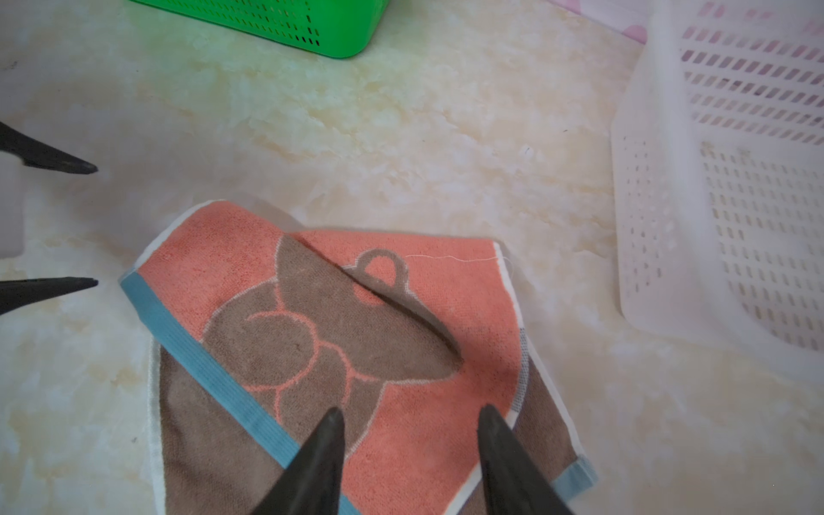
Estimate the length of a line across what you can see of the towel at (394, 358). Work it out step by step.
Real size ≈ 27.3 cm
Edges: (152, 357), (538, 359)
Apparent size = √((538 − 152)² + (359 − 357)²) = 386 px
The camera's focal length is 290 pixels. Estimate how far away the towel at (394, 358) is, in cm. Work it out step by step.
Depth = focal length × real size ÷ apparent size = 290 × 27.3 ÷ 386 = 20.5 cm
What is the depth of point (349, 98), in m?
0.291
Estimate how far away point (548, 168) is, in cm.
27.1
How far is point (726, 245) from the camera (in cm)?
24.2
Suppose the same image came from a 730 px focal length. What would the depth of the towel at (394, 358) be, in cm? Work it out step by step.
Depth = focal length × real size ÷ apparent size = 730 × 27.3 ÷ 386 = 51.6 cm
